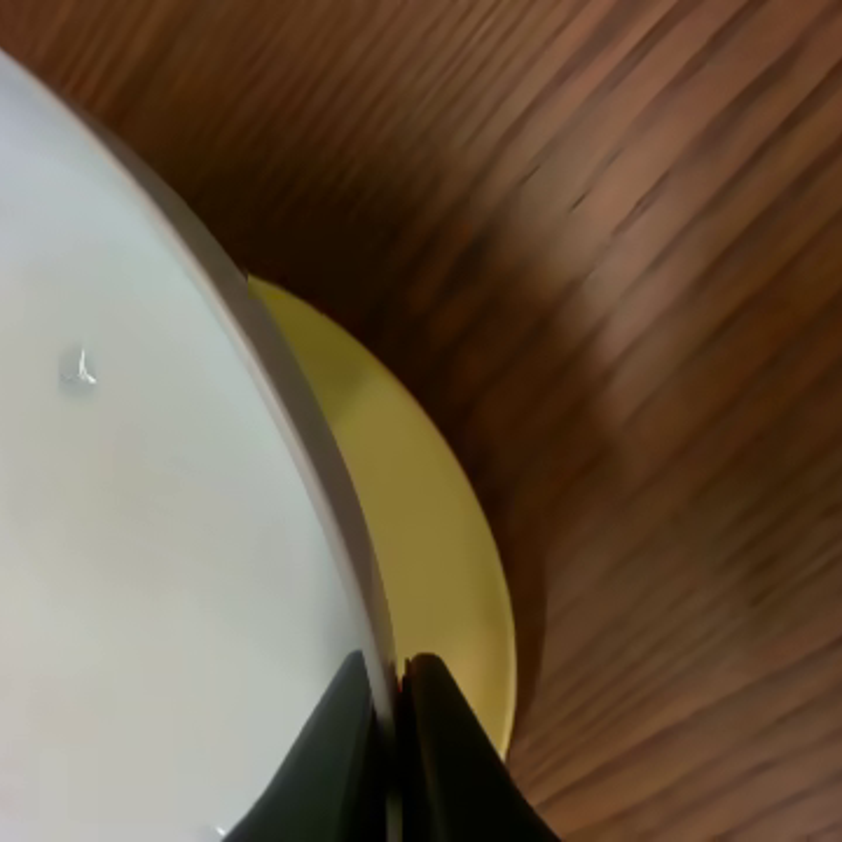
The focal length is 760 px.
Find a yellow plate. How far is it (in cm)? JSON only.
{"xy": [426, 518], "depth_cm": 17.5}
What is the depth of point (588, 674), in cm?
18.2
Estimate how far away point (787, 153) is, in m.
0.14
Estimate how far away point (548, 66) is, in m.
0.15
